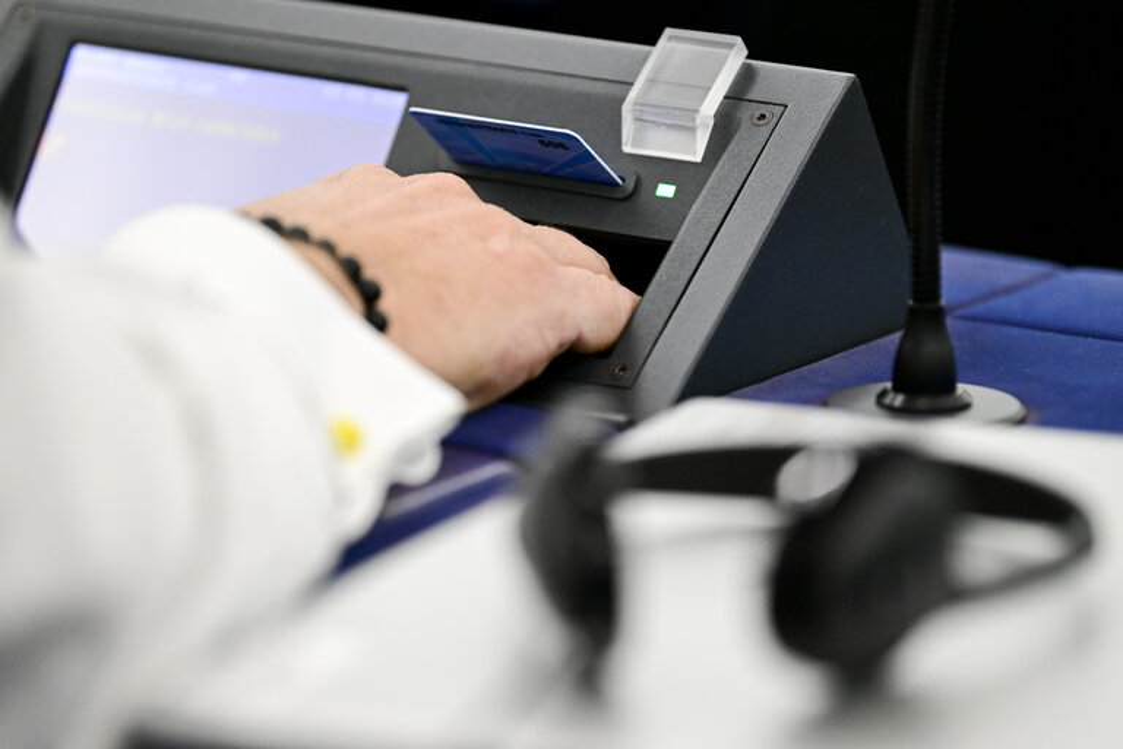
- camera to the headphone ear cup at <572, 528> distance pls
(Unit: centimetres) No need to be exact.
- I'd say 50cm.
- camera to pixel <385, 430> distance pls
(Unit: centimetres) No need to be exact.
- I'd say 58cm.
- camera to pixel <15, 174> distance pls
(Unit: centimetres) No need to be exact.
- I'd say 94cm.
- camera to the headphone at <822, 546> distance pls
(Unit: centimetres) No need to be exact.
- I'd say 48cm.
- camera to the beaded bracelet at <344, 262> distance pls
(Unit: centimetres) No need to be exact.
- I'd say 67cm.
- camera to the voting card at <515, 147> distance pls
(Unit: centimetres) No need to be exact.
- I'd say 83cm.
